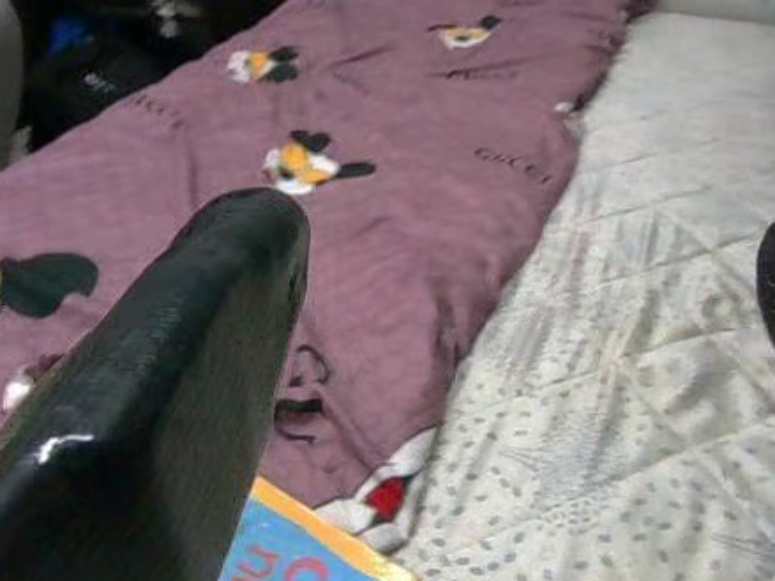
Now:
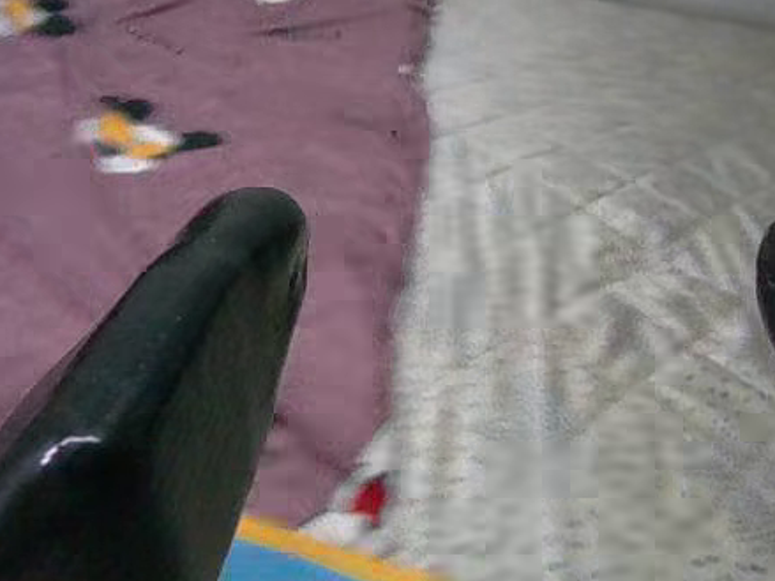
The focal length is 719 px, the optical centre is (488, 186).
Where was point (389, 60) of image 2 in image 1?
[550, 99]
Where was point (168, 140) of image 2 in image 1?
[332, 168]
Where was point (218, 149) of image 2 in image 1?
[366, 178]
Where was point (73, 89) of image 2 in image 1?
[278, 125]
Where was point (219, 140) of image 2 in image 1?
[371, 170]
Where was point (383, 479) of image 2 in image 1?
[408, 482]
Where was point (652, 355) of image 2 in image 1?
[735, 414]
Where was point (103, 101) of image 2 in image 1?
[293, 135]
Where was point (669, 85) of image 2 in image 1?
out of view
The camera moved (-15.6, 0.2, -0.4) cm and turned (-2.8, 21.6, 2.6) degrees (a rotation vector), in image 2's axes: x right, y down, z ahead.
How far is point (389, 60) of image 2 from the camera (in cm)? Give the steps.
Same point in image 1: (550, 99)
Lens distortion: small
Without the rotation = (550, 99) rotated by (2.8, -21.6, -2.6) degrees = (267, 62)
Parallax in x = 267 - 389 = -122 px
Pixels from centre = 267 - 488 = -221 px
Depth = (focal length * move right - pixels from centre * move ahead) / parallax = (719 * (-15.6) - (-221) * (-0.4)) / (-122) = (-11216.4 - 88.4) / (-122) = -11304.8 / (-122) = 92.7 cm
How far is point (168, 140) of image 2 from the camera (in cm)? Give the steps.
Same point in image 1: (332, 168)
Lens distortion: small
Without the rotation = (332, 168) rotated by (2.8, -21.6, -2.6) degrees = (3, 141)
Parallax in x = 3 - 168 = -165 px
Pixels from centre = 3 - 488 = -485 px
Depth = (focal length * move right - pixels from centre * move ahead) / parallax = (719 * (-15.6) - (-485) * (-0.4)) / (-165) = (-11216.4 - 194) / (-165) = -11410.4 / (-165) = 69.2 cm
